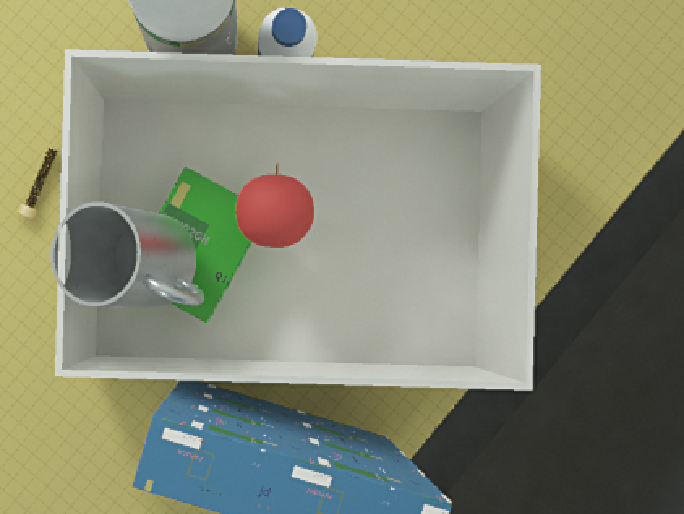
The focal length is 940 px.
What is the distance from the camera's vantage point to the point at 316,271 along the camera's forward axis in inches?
36.00

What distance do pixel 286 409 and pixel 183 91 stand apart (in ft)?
1.026

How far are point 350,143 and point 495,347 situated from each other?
241 millimetres

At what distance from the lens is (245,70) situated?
77.7cm

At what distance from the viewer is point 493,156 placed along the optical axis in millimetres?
886

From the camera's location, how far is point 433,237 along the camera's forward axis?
0.927 meters

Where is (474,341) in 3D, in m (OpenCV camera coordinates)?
(0.128, 0.083, 0.927)

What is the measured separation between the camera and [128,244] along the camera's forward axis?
0.811 metres

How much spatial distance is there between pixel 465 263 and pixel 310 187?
0.169 metres

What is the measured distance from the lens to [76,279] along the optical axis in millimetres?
749

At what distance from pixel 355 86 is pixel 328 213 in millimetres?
139

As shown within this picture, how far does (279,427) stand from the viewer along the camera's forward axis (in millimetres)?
743

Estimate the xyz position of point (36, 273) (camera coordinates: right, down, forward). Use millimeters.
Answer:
(-297, 15, 890)

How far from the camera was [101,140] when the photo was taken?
89.1 centimetres
